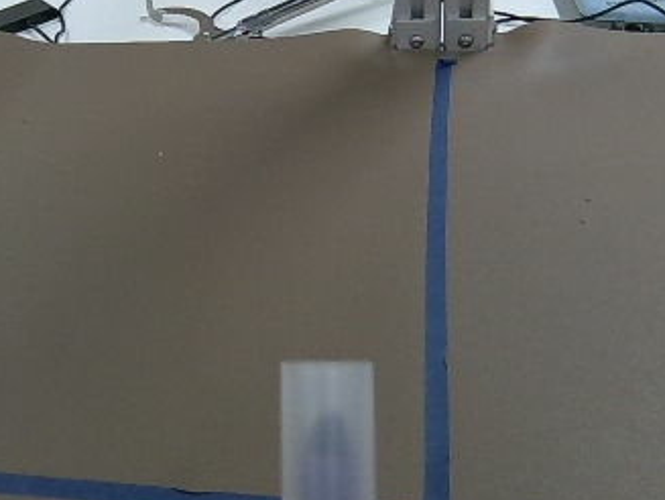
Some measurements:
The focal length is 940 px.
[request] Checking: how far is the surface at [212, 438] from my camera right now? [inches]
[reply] 15.9 in
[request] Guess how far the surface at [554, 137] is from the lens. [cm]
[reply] 56.6 cm
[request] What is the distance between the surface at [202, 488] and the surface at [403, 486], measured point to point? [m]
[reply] 0.080 m
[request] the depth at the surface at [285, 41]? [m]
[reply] 0.682 m
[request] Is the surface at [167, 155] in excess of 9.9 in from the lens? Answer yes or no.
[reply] Yes
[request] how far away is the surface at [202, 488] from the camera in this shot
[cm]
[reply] 38.4 cm
